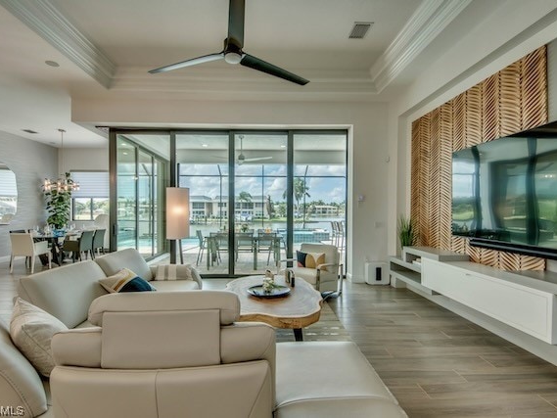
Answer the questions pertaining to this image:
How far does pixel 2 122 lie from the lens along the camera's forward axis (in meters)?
6.34

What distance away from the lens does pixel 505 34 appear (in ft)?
9.25

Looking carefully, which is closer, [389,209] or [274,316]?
[274,316]

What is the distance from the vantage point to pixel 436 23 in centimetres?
315

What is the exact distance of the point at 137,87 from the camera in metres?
4.58

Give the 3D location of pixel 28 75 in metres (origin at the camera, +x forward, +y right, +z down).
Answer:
(4.02, -3.59, -1.91)

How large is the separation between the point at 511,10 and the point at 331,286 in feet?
11.9

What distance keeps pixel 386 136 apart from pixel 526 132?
2.78 metres

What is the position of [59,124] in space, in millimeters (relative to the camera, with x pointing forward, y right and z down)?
(6442, -5034, -1931)

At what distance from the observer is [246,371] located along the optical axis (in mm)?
1081

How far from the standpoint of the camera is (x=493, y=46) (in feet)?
9.70

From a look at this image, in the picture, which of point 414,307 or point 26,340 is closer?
point 26,340

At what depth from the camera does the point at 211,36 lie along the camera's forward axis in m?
3.68

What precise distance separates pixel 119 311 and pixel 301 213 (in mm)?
4643

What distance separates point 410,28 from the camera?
3459 millimetres

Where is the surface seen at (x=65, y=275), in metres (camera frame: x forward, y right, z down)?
(2.28, -1.73, 0.54)

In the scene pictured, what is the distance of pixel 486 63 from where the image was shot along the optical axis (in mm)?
3249

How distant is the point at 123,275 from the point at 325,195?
3.96 m

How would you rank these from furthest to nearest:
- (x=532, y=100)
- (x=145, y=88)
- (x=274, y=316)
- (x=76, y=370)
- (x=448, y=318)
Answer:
1. (x=145, y=88)
2. (x=448, y=318)
3. (x=532, y=100)
4. (x=274, y=316)
5. (x=76, y=370)

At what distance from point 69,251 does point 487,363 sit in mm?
7623

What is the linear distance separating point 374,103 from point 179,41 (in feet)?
11.0

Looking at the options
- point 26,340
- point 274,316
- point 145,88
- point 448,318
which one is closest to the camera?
point 26,340

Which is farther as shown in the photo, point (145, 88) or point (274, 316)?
point (145, 88)
